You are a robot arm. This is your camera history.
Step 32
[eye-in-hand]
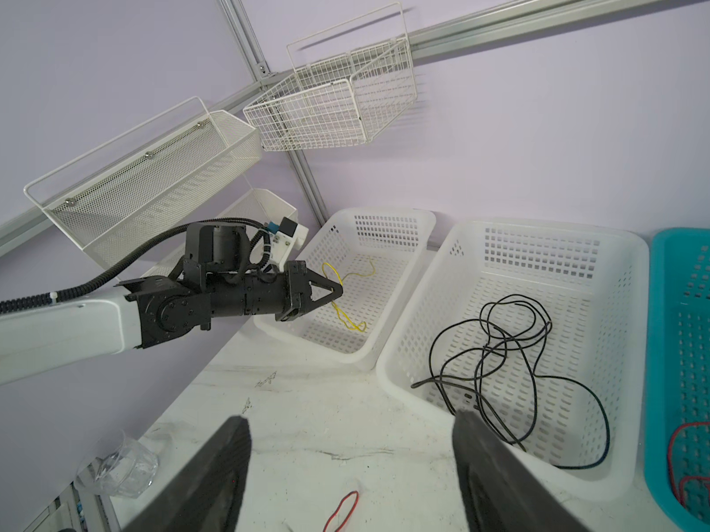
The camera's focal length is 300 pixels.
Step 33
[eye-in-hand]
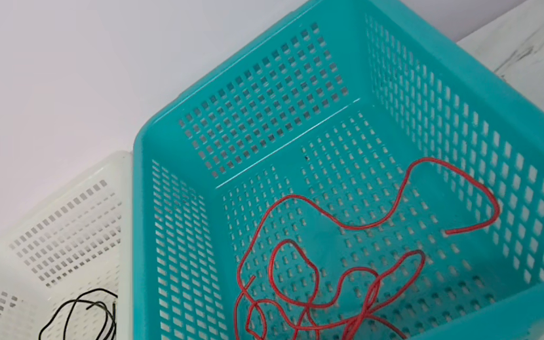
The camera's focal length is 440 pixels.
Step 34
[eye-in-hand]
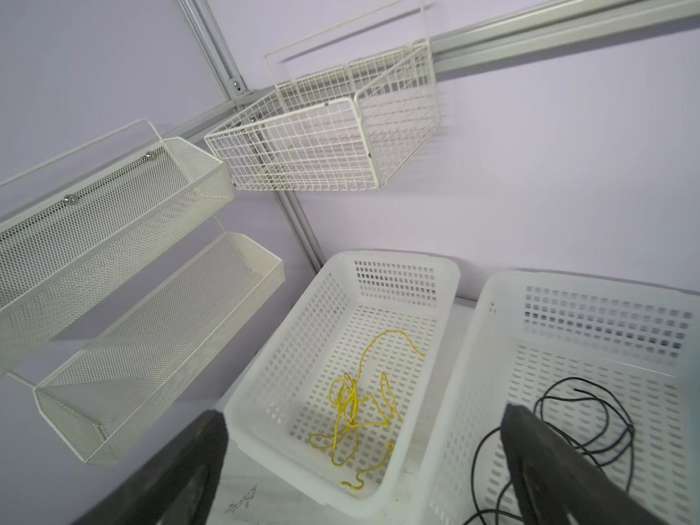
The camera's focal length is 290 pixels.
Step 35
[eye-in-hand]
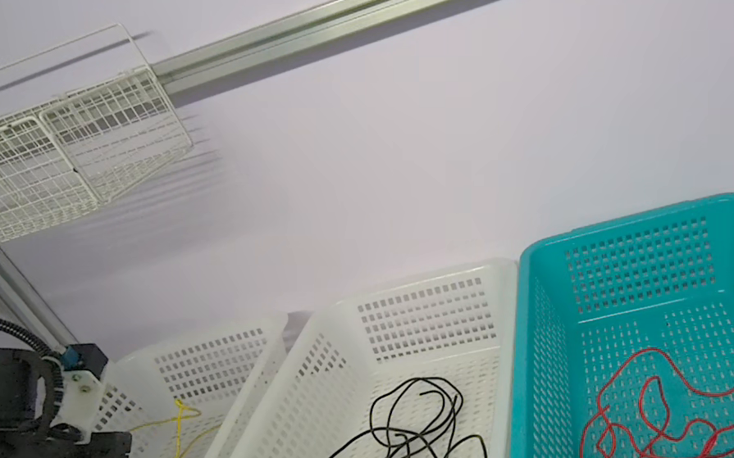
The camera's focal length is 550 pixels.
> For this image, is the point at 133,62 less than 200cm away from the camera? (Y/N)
Y
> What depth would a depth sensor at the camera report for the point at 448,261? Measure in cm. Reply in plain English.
The point at 448,261 sits about 69.8cm away.
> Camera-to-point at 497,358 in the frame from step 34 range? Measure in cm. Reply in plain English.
It's about 41.8cm away.
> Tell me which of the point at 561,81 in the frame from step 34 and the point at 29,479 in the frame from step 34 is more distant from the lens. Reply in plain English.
The point at 29,479 in the frame from step 34 is more distant.
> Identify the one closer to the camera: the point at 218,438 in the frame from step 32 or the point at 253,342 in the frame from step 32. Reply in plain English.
Pretty sure it's the point at 218,438 in the frame from step 32.
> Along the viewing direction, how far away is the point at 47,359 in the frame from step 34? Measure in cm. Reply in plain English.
Somewhere near 41.9cm.
